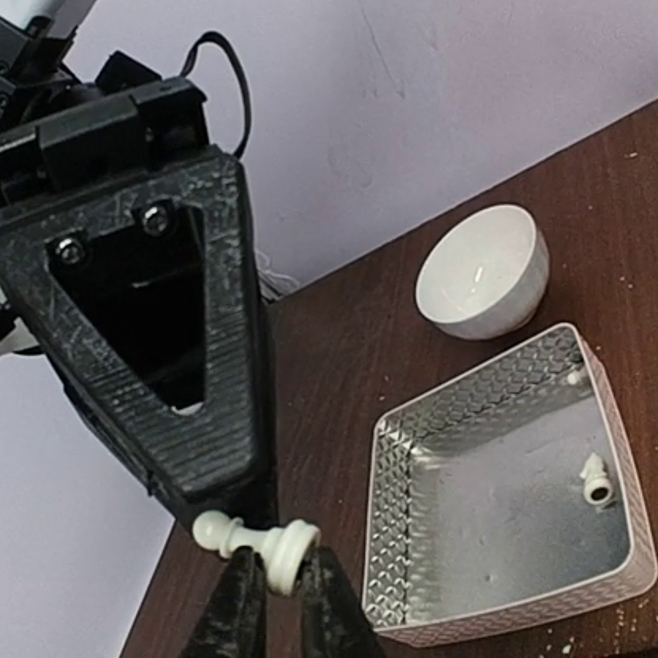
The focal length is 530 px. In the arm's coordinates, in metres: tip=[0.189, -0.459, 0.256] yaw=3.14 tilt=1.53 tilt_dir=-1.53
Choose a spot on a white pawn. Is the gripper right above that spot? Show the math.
White pawn: pixel (283, 548)
Spot straight below the gripper: (284, 570)
Offset right in the image ≈ 0.007 m
Offset up in the image ≈ -0.001 m
Image right, in the arm's axes = (cos(yaw), sin(yaw)) = (cos(3.14), sin(3.14)) = (-1.000, 0.002)
Image up, in the arm's axes = (-sin(yaw), cos(yaw)) = (-0.002, -1.000)
Move = offset right × image right + offset up × image up = 0.007 × (-1.000, 0.002) + (-0.001) × (-0.002, -1.000) = (-0.007, 0.001) m
New position = tip + move = (0.189, -0.459) + (-0.007, 0.001) = (0.182, -0.458) m
Length of the move = √((-0.007)² + 0.001²) = 0.007 m
Lined up (within 0.02 m)? 0.007 < 0.02, so yes
